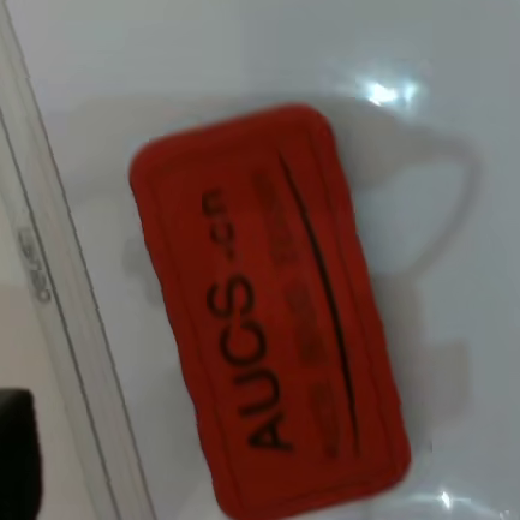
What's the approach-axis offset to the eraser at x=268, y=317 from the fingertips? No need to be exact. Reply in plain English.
In the gripper's forward direction, the gap from the tips to the eraser at x=268, y=317 measures 0.07 m.
